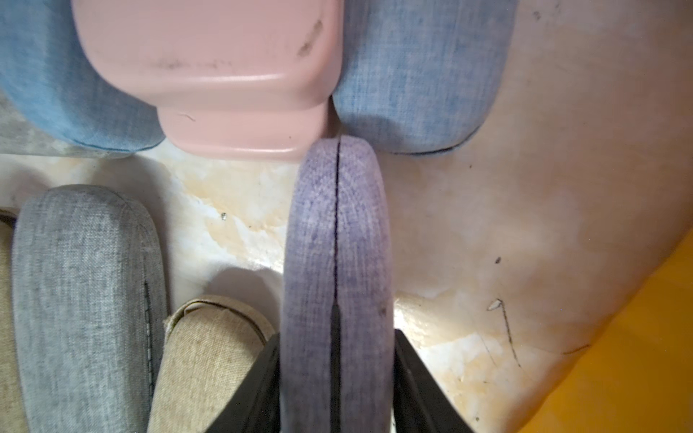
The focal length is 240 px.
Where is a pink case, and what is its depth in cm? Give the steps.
Location: (234, 66)
Edges: (105, 79), (338, 79)
Apparent size = 338 - 105 = 233 px
True size ≈ 6.5 cm
Distance = focal length · true size / apparent size = 240 · 6.5 / 233 = 6.7 cm
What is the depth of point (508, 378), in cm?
12.2
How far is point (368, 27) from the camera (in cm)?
7.8
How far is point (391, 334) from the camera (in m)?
0.074
